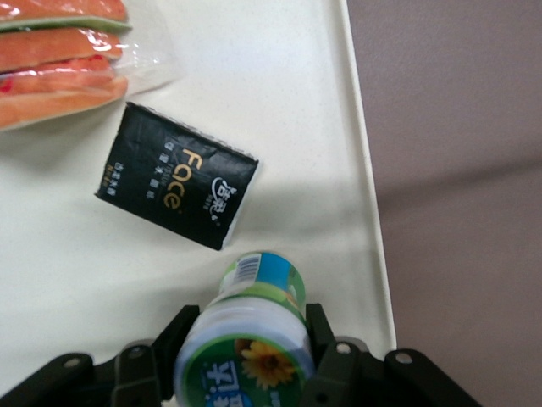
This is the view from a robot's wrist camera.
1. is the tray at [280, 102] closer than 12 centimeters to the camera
No
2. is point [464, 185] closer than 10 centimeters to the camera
No
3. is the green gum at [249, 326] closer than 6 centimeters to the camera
No
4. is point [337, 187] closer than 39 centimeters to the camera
Yes
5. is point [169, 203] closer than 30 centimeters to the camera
Yes
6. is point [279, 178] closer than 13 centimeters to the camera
No
